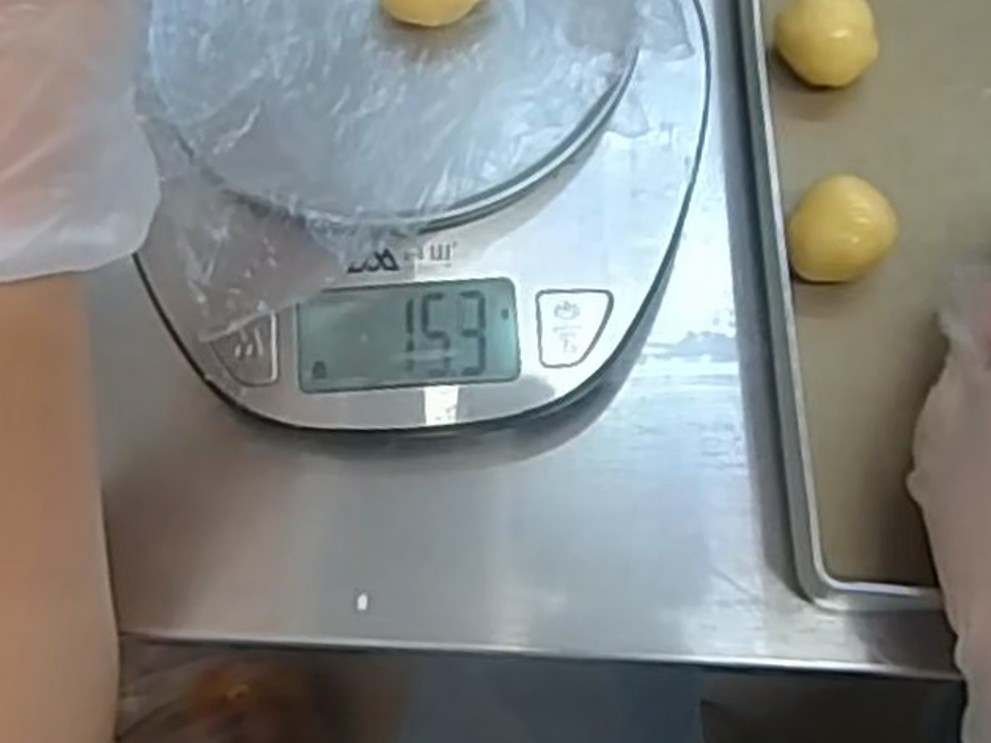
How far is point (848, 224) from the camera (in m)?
0.29
